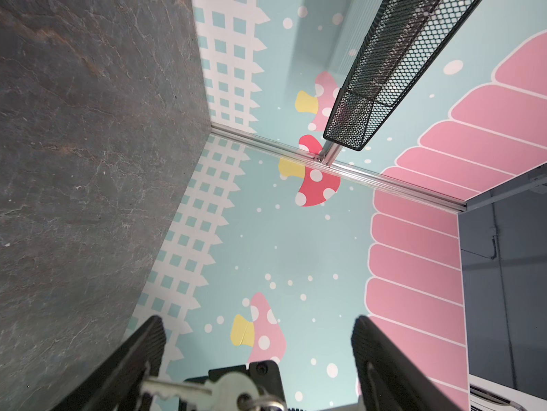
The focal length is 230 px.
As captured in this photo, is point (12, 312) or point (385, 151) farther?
point (385, 151)

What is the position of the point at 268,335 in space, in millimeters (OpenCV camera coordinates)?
(-18, 339, 652)

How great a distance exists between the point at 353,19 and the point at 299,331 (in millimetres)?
712

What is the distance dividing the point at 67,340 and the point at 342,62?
73.8 centimetres

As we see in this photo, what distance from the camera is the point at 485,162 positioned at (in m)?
0.699

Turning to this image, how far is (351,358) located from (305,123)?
64.8cm

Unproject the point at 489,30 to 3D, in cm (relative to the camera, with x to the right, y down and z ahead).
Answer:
(38.6, -29.4, 43.4)

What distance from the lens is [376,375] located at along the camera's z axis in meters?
0.082

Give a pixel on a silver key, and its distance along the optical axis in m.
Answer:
[179, 389], 0.075 m

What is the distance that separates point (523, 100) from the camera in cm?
52.7

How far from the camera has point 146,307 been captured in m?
0.627

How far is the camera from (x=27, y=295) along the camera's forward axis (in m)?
0.264

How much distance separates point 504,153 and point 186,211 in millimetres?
916

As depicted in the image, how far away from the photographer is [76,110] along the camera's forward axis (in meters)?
0.258

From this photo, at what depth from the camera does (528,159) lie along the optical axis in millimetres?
657

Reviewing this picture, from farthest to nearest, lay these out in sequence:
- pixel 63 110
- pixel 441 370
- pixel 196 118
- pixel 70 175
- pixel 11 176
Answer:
pixel 441 370 → pixel 196 118 → pixel 70 175 → pixel 63 110 → pixel 11 176

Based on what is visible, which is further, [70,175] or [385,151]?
[385,151]

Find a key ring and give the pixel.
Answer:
[256, 401]

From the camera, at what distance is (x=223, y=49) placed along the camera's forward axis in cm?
56.5
